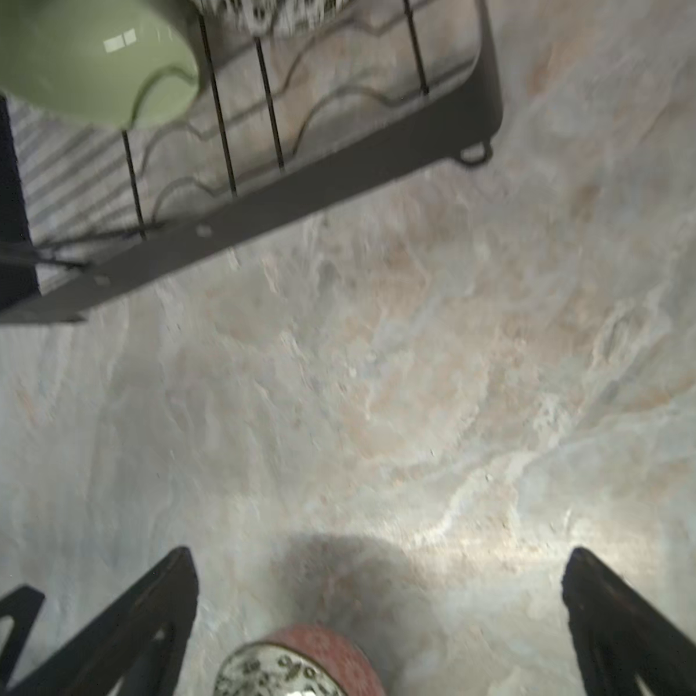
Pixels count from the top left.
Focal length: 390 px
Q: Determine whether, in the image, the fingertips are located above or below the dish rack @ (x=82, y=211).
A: The fingertips appear below the dish rack @ (x=82, y=211) in the image.
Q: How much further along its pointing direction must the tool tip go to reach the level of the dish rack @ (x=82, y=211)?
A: 31.1 centimeters forward.
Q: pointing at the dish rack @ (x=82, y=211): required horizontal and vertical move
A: The move is 28.3 centimeters to the left and 3.3 centimeters up.
